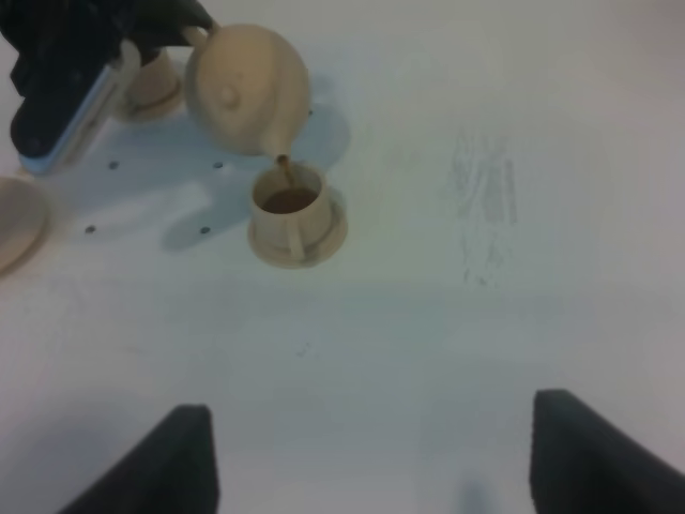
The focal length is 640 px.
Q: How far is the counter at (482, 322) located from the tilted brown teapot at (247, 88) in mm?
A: 199 millimeters
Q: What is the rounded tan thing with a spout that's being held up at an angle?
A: A teapot
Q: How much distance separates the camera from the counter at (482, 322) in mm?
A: 403 millimeters
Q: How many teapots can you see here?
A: There is one teapot.
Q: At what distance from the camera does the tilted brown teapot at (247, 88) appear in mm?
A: 361 millimeters
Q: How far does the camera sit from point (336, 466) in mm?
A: 354 millimeters
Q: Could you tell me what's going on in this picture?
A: A black gripper tilts a tan teapot to pour a brown liquid into a matching cup on a saucer, on a pale, scuffed tabletop.
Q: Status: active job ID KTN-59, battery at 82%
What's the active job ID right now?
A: KTN-59
